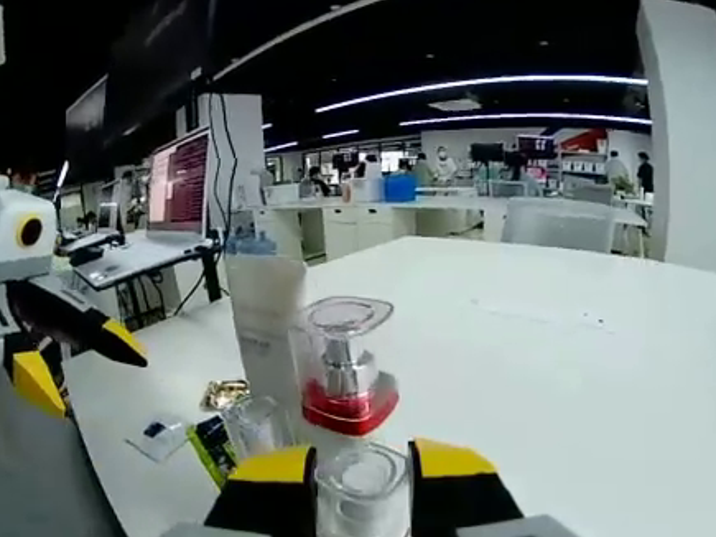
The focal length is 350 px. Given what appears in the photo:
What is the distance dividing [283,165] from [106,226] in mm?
4223

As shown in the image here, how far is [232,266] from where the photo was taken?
0.565 ft

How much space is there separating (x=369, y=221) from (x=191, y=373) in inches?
103.30

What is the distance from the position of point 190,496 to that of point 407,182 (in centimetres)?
302.8

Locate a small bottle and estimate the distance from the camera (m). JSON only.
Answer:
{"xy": [364, 527], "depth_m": 0.096}

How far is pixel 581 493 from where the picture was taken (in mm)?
177

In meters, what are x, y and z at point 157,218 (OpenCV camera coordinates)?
(-0.513, -0.135, 0.776)

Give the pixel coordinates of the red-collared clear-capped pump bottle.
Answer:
(343,369)

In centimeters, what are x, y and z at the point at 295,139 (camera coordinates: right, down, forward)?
(-101.1, -209.8, 528.3)

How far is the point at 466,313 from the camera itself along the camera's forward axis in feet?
1.76

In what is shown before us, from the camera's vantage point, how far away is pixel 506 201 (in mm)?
2671

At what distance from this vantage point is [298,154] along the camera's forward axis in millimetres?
5360

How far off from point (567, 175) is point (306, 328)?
4859 mm

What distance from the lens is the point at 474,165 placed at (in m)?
4.92

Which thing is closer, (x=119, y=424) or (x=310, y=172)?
(x=119, y=424)

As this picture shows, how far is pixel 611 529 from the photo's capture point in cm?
13.5

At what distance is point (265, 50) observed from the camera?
10.678ft

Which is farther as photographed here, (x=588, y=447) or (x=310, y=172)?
(x=310, y=172)

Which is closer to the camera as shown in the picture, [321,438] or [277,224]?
[321,438]
